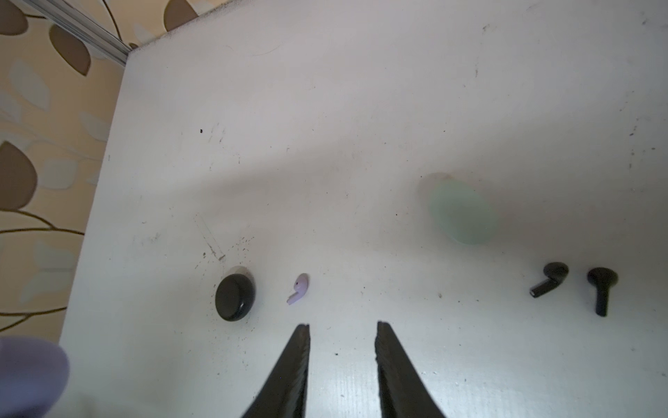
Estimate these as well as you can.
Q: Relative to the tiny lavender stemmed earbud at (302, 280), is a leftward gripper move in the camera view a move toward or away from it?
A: toward
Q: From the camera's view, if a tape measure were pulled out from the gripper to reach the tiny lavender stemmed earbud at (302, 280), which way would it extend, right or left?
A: left
